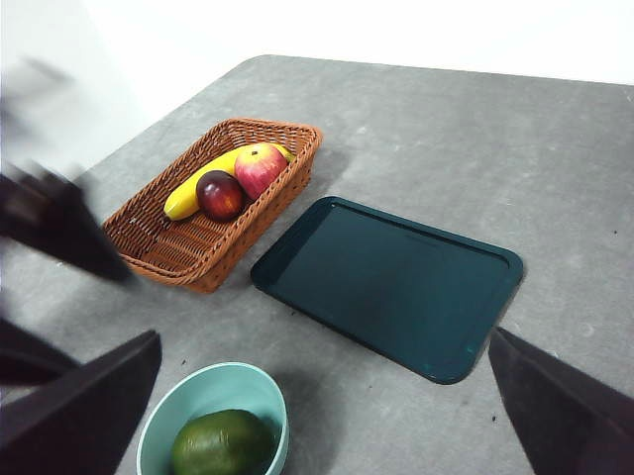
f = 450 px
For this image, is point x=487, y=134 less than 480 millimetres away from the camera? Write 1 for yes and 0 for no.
0
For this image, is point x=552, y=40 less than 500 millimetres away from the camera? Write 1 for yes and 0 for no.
0
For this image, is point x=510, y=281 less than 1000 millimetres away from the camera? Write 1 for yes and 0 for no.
1
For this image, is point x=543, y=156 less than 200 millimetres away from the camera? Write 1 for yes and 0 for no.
0
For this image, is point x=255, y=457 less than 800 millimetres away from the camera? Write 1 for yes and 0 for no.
1
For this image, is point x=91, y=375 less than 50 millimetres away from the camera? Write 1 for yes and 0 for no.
0
